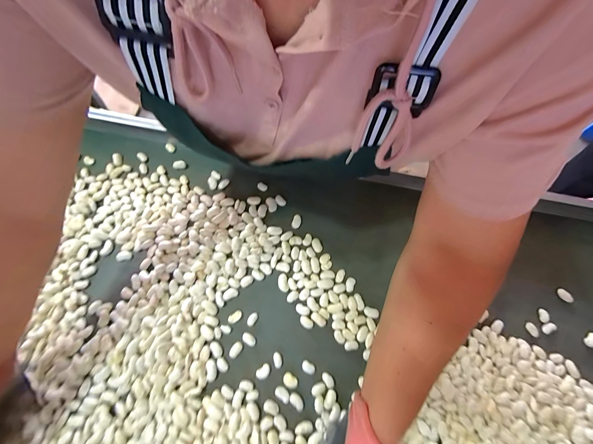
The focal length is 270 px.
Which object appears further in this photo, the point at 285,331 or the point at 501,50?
the point at 285,331

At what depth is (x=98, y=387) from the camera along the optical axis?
1.178 feet

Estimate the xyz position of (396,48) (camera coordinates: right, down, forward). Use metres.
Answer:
(0.063, -0.109, 0.168)

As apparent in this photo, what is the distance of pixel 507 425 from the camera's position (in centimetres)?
34.5

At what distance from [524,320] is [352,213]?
0.29 m

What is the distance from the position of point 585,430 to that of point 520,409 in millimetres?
79

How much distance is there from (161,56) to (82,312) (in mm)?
385

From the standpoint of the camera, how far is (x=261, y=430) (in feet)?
1.12

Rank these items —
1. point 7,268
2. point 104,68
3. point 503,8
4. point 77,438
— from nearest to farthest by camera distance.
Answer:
point 503,8
point 104,68
point 7,268
point 77,438

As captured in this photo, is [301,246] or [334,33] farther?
[301,246]

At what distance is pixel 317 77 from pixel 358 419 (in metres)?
0.32

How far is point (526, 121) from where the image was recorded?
0.530ft

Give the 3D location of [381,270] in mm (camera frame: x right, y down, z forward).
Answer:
(128, 72, 403)

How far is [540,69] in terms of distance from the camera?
0.452 ft

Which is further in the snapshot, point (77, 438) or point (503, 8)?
point (77, 438)

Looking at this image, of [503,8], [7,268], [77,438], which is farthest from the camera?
[77,438]

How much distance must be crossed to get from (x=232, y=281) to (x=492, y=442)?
399mm

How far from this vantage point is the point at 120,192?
1.449 ft

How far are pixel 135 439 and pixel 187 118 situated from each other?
1.304 feet

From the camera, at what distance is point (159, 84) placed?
20.6 centimetres

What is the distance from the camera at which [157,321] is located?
0.37 metres

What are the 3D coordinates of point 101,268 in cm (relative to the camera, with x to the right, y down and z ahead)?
(-29.9, 7.2, 41.1)

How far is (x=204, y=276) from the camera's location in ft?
1.33
